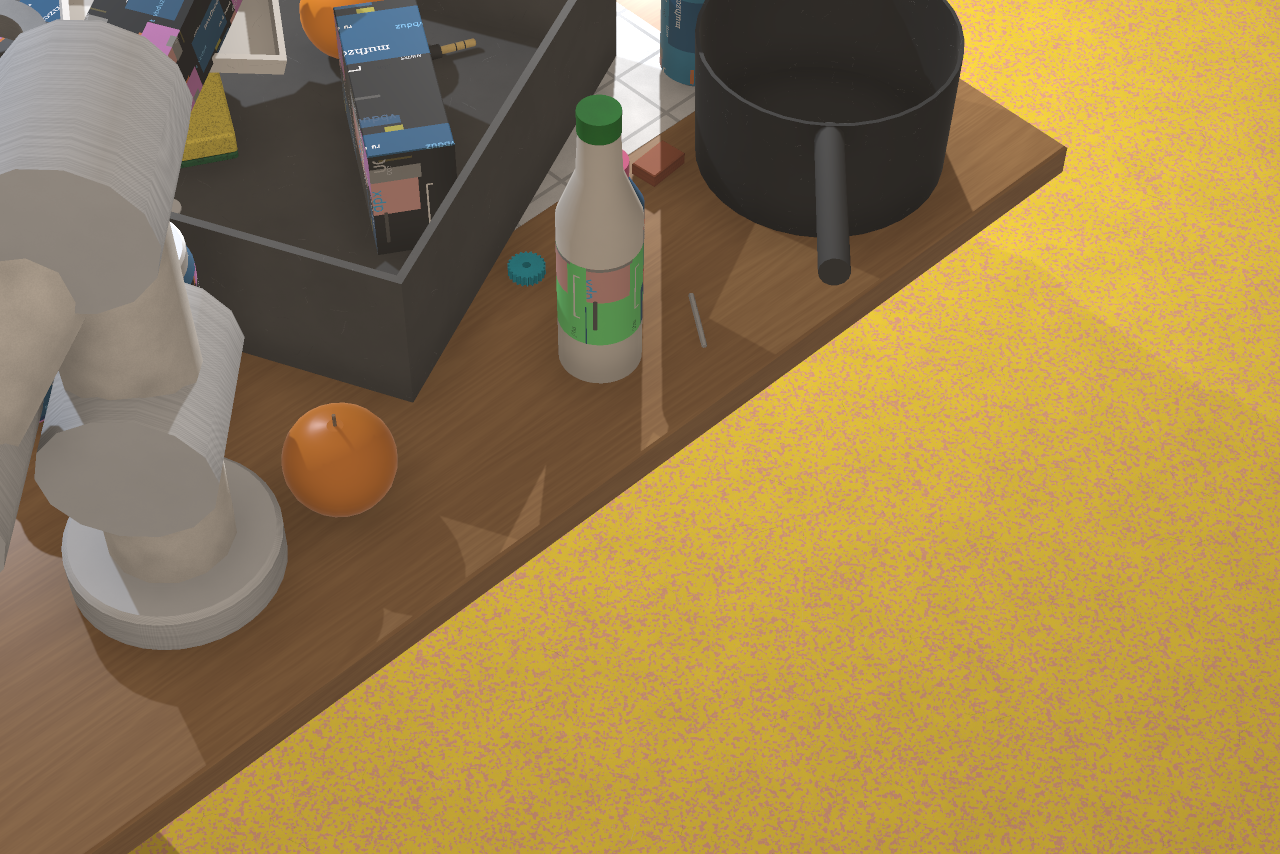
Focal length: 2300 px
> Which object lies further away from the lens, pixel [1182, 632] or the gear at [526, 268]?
pixel [1182, 632]
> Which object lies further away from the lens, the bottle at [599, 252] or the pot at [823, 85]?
the pot
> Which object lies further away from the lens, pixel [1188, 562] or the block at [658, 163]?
pixel [1188, 562]
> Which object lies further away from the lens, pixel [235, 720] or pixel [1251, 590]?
pixel [1251, 590]
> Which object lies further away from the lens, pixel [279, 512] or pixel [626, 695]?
pixel [626, 695]
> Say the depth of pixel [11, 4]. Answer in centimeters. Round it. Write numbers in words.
one hundred seventy-six centimetres
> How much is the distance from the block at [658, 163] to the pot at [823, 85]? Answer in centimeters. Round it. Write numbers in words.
seventeen centimetres
